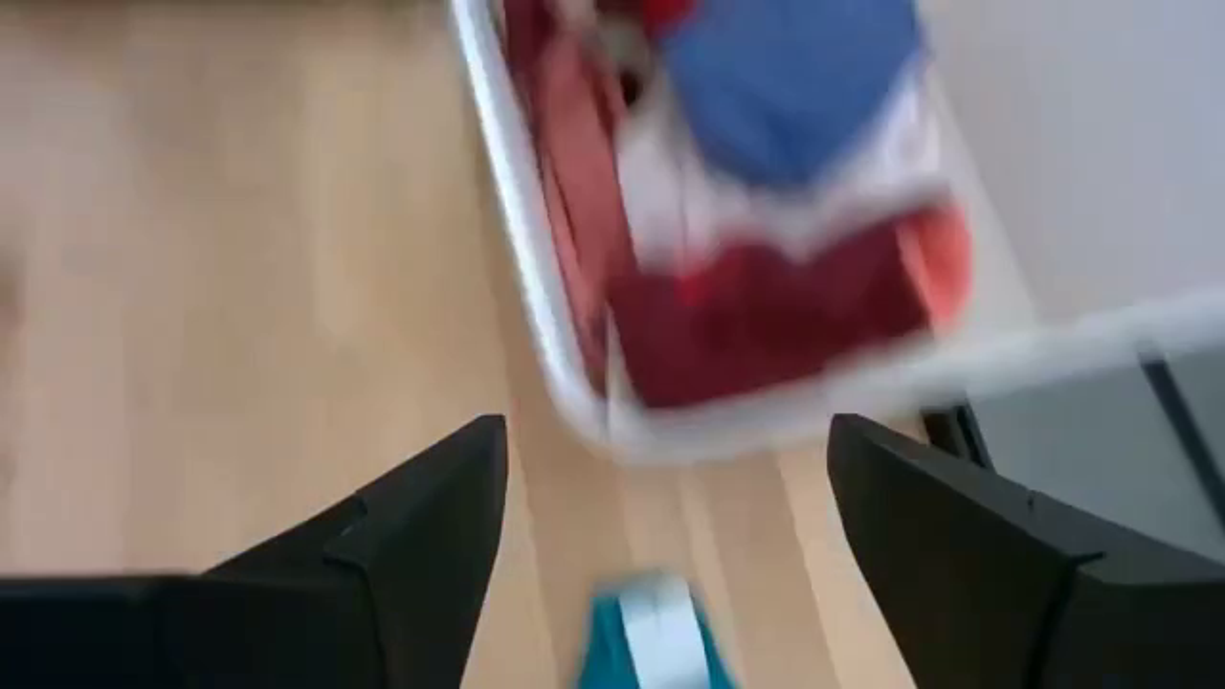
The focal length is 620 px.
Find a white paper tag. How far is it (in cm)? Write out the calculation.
Location: (657, 601)
Opposite edges: (629, 643), (700, 628)
Size in the image = sqrt((700 - 629)**2 + (643 - 628)**2) = 73 px
Physical size ~ 3.8 cm
Distance = focal length * physical size / size in the image = 620 * 3.8 / 73 = 32.3 cm
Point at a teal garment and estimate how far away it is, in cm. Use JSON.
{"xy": [615, 661], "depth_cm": 31.3}
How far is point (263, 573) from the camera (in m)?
0.056
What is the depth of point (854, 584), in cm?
34.6
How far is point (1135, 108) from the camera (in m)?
0.262
